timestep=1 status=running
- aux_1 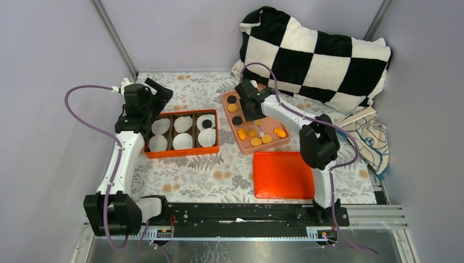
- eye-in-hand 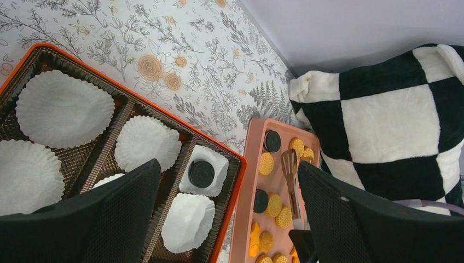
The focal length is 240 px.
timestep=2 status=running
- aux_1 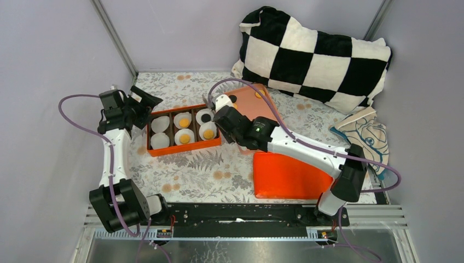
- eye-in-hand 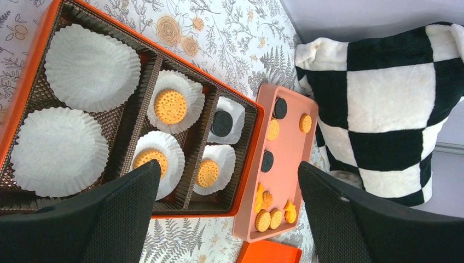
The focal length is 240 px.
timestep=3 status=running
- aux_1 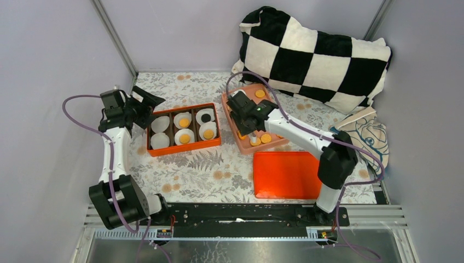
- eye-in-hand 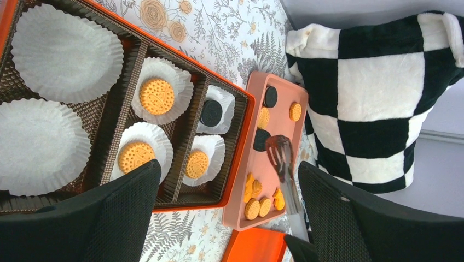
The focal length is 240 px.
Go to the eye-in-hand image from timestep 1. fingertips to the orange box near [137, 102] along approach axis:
6 inches.
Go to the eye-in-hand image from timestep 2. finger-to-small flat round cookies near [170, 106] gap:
8 inches.
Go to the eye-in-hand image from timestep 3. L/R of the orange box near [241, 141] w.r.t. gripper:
Right.
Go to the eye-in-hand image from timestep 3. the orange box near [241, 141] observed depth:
16 inches.
